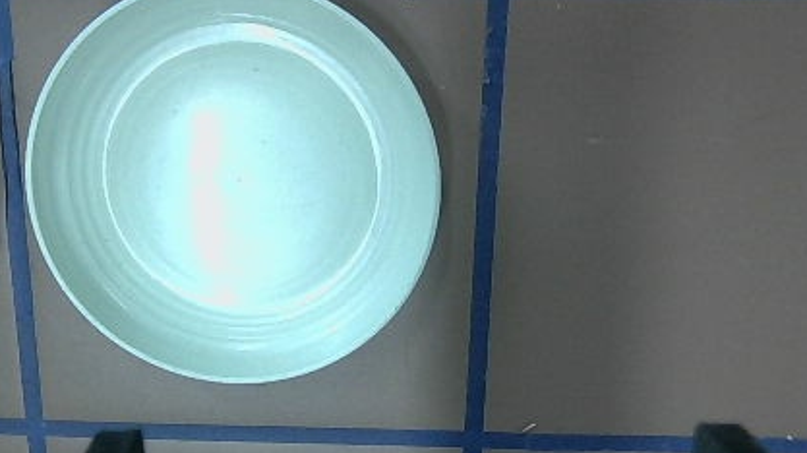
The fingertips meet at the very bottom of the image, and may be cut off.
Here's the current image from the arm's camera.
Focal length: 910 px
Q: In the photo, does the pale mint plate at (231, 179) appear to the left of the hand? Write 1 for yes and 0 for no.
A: 1
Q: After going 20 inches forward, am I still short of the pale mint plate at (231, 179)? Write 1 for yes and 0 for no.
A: 0
